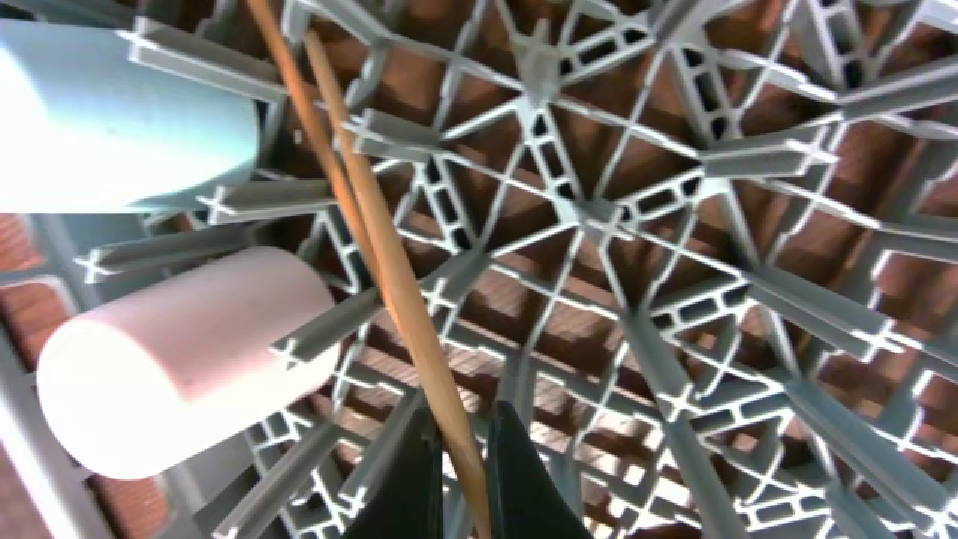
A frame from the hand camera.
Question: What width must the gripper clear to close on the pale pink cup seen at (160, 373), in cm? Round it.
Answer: The pale pink cup seen at (160, 373): about 6 cm.

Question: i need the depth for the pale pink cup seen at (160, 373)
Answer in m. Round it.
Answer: Close to 0.15 m.

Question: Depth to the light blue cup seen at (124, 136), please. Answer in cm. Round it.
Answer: The camera is 16 cm from the light blue cup seen at (124, 136).

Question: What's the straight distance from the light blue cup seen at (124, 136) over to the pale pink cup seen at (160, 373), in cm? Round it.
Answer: Roughly 8 cm.

